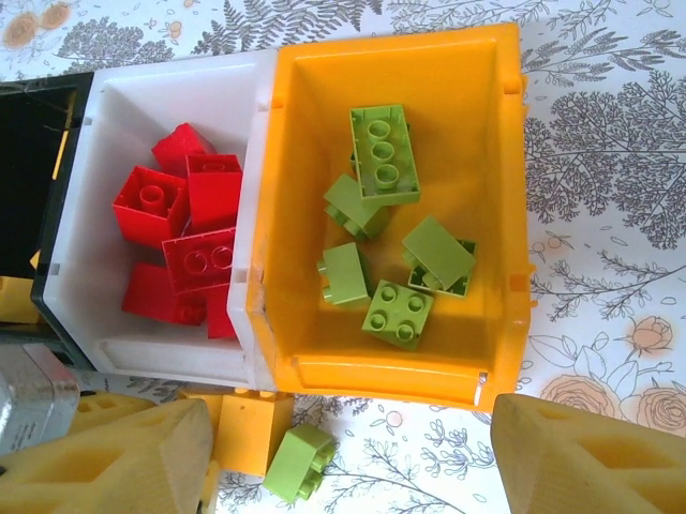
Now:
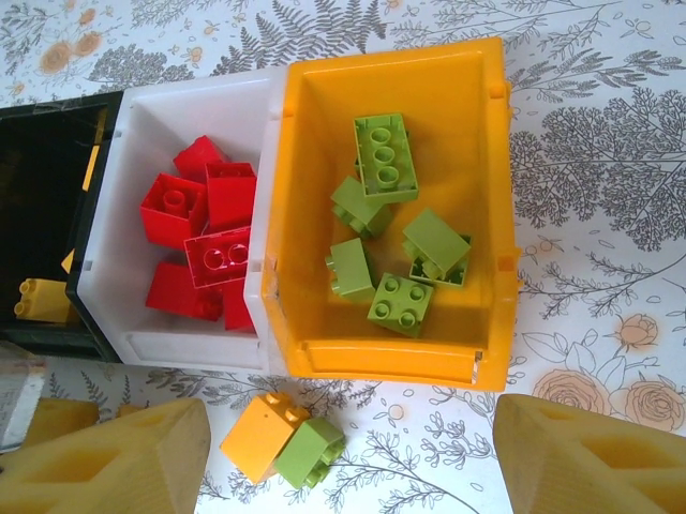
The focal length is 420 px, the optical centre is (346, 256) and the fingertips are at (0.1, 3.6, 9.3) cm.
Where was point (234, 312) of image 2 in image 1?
[217, 319]
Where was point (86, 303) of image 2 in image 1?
[53, 310]
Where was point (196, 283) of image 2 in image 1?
[176, 288]
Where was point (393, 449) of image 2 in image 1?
[391, 459]
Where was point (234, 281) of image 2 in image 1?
[217, 286]
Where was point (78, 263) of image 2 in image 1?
[45, 266]
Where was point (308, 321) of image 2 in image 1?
[297, 332]
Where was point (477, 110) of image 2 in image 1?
[486, 103]
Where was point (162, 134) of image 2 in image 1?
[138, 120]
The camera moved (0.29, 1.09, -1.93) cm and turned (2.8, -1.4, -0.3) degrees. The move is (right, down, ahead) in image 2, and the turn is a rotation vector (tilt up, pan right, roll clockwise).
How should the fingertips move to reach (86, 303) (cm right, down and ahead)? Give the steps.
In image 1: (53, 310)
Lens distortion: small
With the camera's turn undone = (53, 310) rotated by (-2.8, 1.4, 0.3) degrees = (66, 328)
Disparity in y = 328 - 303 = 25 px
Pixels from centre = 328 - 256 = 72 px
Depth = (focal length * move down - pixels from centre * move ahead) / disparity = (420 * 1.09 - 72 * (-1.93)) / 25 = (457.8 - (-138.96)) / 25 = 596.76 / 25 = 23.9 cm
Right of the camera ≈ -15.0 cm
Down from the camera ≈ 2.7 cm
From the fingertips = (right, down, depth) - fingertips = (-15.0, 2.7, 23.9) - (0.1, 3.6, 9.3) = (-15.1, -0.9, 14.6) cm
Would closing now pinch that exact spot? no
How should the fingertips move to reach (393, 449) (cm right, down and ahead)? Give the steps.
In image 1: (391, 459)
Lens distortion: small
With the camera's turn undone = (391, 459) rotated by (-2.8, 1.4, 0.3) degrees = (402, 486)
Disparity in y = 486 - 449 = 37 px
Pixels from centre = 486 - 256 = 230 px
Depth = (focal length * move down - pixels from centre * move ahead) / disparity = (420 * 1.09 - 230 * (-1.93)) / 37 = (457.8 - (-443.9)) / 37 = 901.7 / 37 = 24.4 cm
Right of the camera = (x - centre x) * depth / focal length = (393 - 346) * 24.4 / 420 = 2.7 cm
Down from the camera = (y - centre y) * depth / focal length = (449 - 256) * 24.4 / 420 = 11.2 cm
From the fingertips = (right, down, depth) - fingertips = (2.7, 11.2, 24.4) - (0.1, 3.6, 9.3) = (2.6, 7.6, 15.1) cm
Would closing now pinch that exact spot? no
